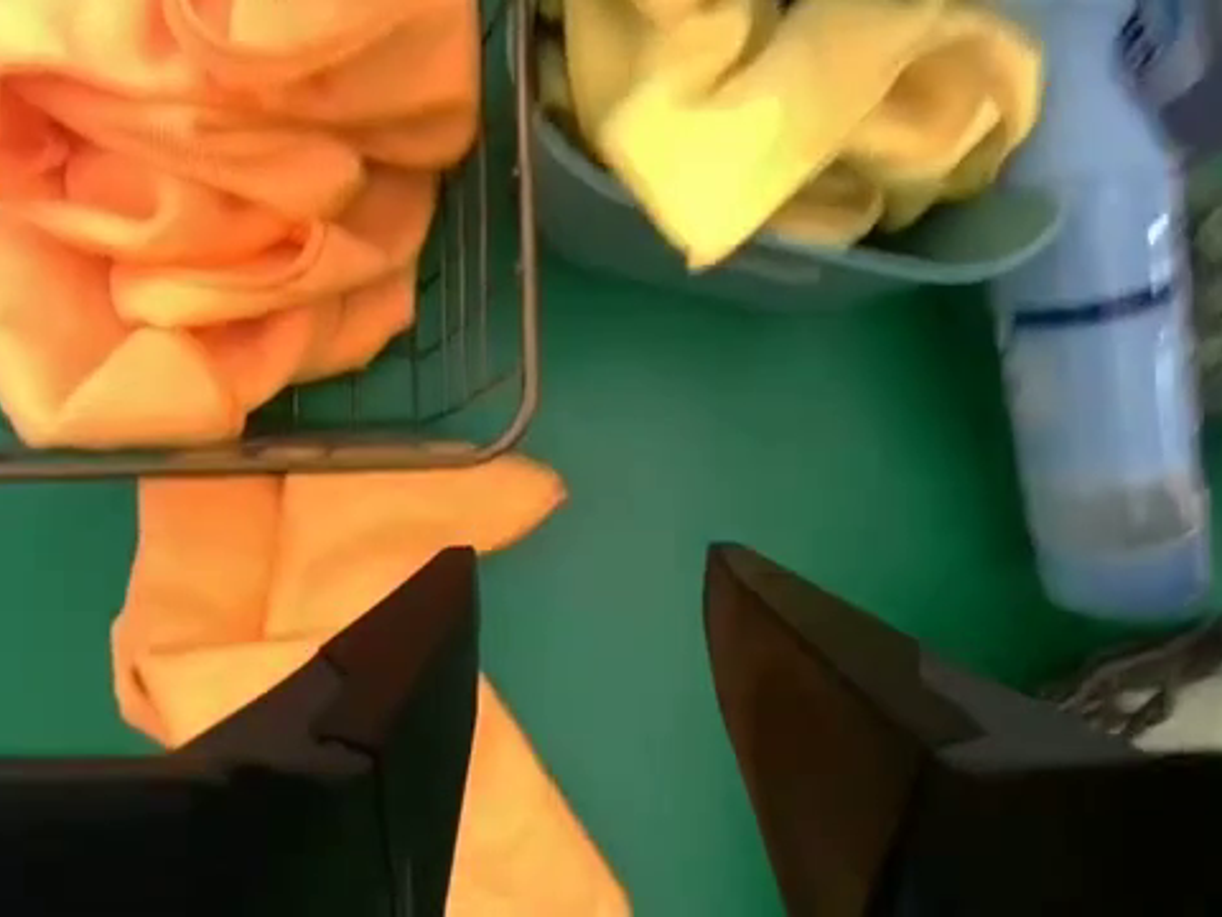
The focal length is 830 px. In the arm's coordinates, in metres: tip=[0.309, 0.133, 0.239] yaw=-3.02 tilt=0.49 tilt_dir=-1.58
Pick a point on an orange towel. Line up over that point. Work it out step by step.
Orange towel: at (294, 599)
Going straight down, the gripper lands at: (493, 574)
Offset right in the picture ≈ -0.078 m
Offset up in the picture ≈ -0.009 m
Picture right, in the arm's axes = (cos(yaw), sin(yaw)) = (cos(-3.02), sin(-3.02)) = (-0.993, -0.121)
Picture up, in the arm's axes = (-sin(yaw), cos(yaw)) = (0.121, -0.993)
Move = offset right × picture right + offset up × picture up = -0.078 × (-0.993, -0.121) + (-0.009) × (0.121, -0.993) = (0.076, 0.018) m
New position = tip + move = (0.309, 0.133) + (0.076, 0.018) = (0.385, 0.151) m
Length of the move = √(0.076² + 0.018²) = 0.078 m
Already lined up (within 0.02 m)? 0.078 ≥ 0.02, so no
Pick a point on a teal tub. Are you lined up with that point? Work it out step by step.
Teal tub: at (793, 243)
Going straight down, the gripper lands at: (493, 574)
Offset right in the picture ≈ 0.093 m
Offset up in the picture ≈ 0.110 m
Picture right, in the arm's axes = (cos(yaw), sin(yaw)) = (cos(-3.02), sin(-3.02)) = (-0.993, -0.121)
Picture up, in the arm's axes = (-sin(yaw), cos(yaw)) = (0.121, -0.993)
Move = offset right × picture right + offset up × picture up = 0.093 × (-0.993, -0.121) + 0.110 × (0.121, -0.993) = (-0.079, -0.120) m
New position = tip + move = (0.309, 0.133) + (-0.079, -0.120) = (0.230, 0.013) m
Length of the move = √((-0.079)² + (-0.120)²) = 0.144 m
Lined up (within 0.02 m)? 0.144 ≥ 0.02, so no
